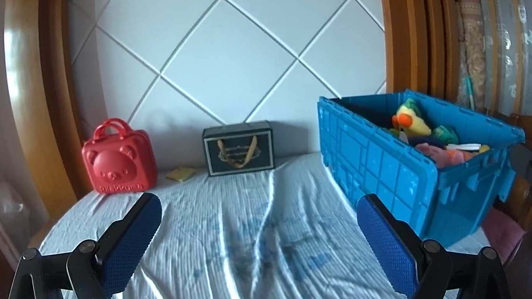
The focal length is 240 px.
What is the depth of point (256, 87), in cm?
102.4
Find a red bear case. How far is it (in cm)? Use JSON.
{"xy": [119, 157], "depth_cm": 78.0}
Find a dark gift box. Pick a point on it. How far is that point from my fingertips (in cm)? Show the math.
Where the fingertips would meet: pixel (259, 187), depth: about 13.1 cm
Dark gift box: pixel (239, 149), depth: about 94.8 cm
Forward = object depth - fingertip depth = 94.8 - 13.1 = 81.7 cm
Right of the fingertips: about -8.1 cm
Down from the fingertips: about 6.3 cm
Distance = sqrt(forward^2 + right^2 + down^2) = sqrt(81.7^2 + (-8.1)^2 + 6.3^2) = 82.3 cm
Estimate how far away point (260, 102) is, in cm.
104.3
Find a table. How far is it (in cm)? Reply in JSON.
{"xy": [248, 267], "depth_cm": 50.7}
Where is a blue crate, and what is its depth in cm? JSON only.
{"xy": [388, 166], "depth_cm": 40.3}
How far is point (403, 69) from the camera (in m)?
0.967
